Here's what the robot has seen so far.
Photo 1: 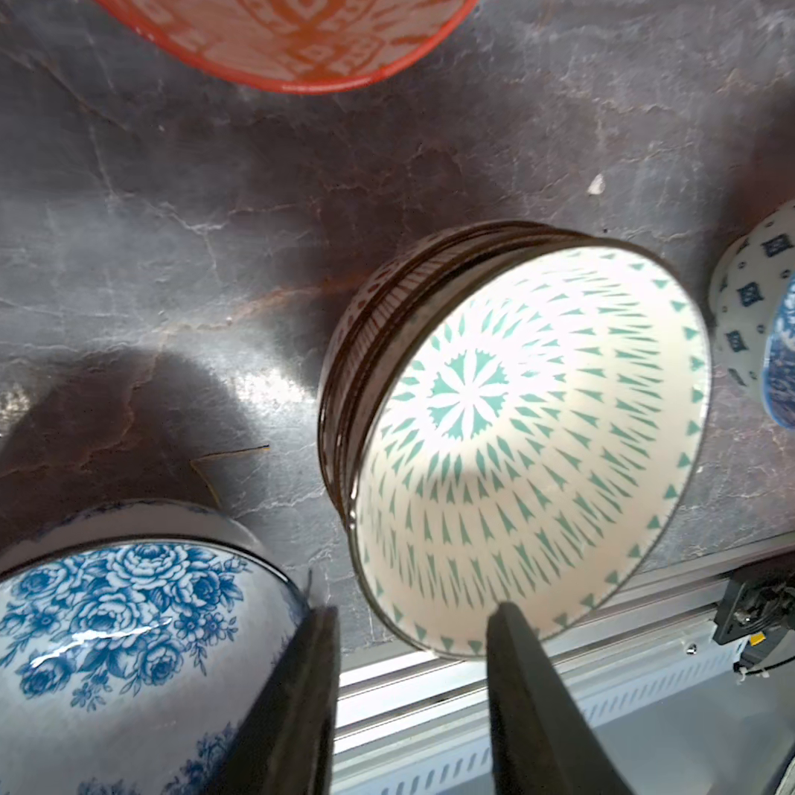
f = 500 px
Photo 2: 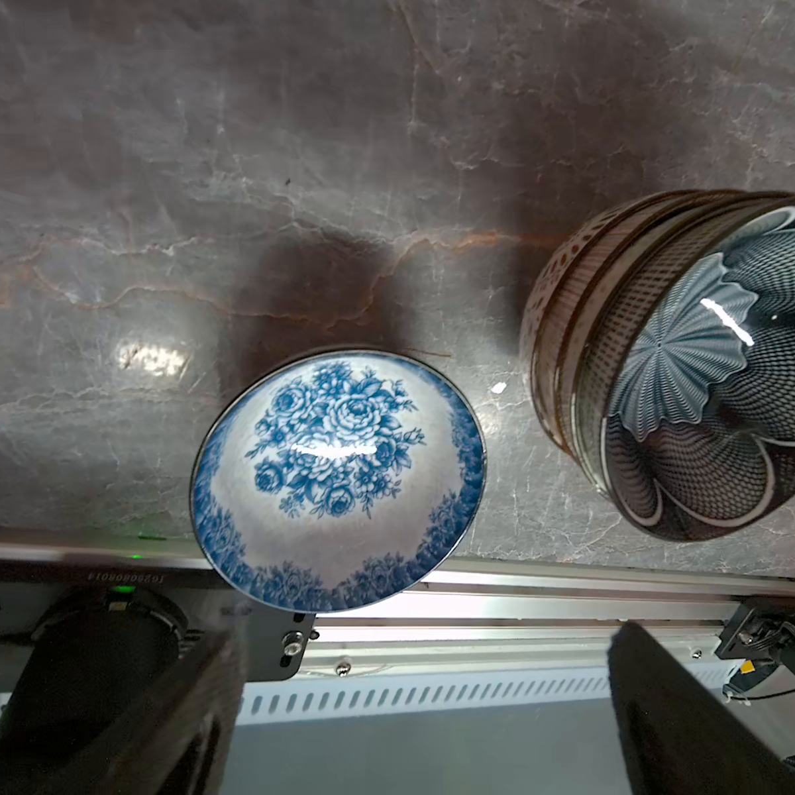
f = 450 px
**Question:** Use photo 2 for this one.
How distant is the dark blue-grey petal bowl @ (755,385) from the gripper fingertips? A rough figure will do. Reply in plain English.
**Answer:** Around 176 millimetres to the dark blue-grey petal bowl @ (755,385).

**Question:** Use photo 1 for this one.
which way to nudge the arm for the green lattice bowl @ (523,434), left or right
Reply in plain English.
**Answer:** Going by the photo, right.

